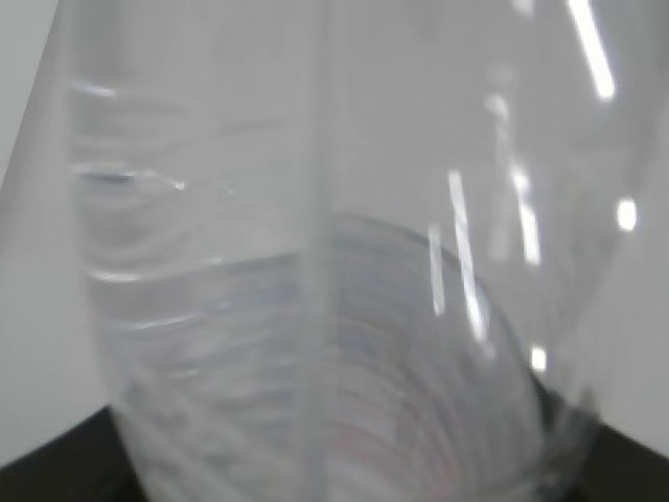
<question>Report the point-to-point distance between the surface at (67, 367) and the surface at (43, 94). Use centimetres.</question>
<answer>approximately 24.6 cm</answer>
<question>Tell me the distance from the viewpoint to the surface at (43, 224). Use centimetres.</question>
<answer>approximately 42.6 cm</answer>
<question>Checking: how far is the surface at (65, 25) from the surface at (36, 166) (centimetres)?</question>
<answer>approximately 14.1 cm</answer>
<question>Find the depth of the surface at (67, 367). Use centimetres.</question>
<answer>approximately 38.8 cm</answer>
<question>What's the depth of the surface at (47, 183) in this frame (centimetres)?</question>
<answer>approximately 43.8 cm</answer>
<question>What's the camera depth reading for the surface at (43, 94) (centimetres)?</question>
<answer>approximately 46.5 cm</answer>
